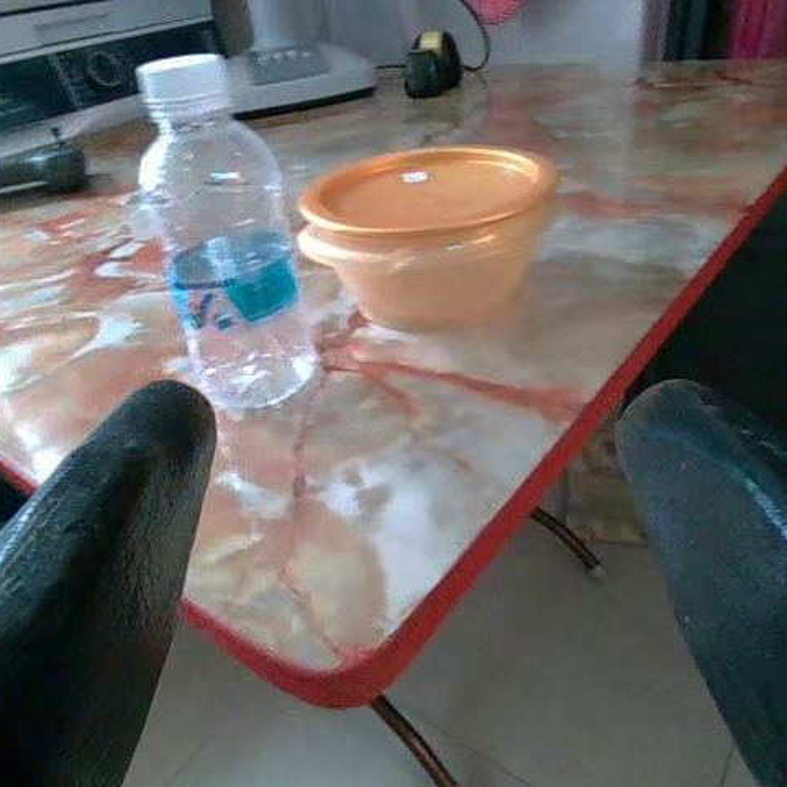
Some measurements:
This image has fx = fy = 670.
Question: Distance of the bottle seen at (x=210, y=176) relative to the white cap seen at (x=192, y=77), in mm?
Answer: around 32 millimeters

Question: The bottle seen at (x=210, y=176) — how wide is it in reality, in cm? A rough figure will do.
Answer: around 5 centimeters

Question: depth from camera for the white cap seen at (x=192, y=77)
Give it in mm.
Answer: around 227 millimeters

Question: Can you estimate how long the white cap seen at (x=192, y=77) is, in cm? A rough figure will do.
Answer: around 3 centimeters

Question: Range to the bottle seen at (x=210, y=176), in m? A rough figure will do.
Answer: around 0.24 meters

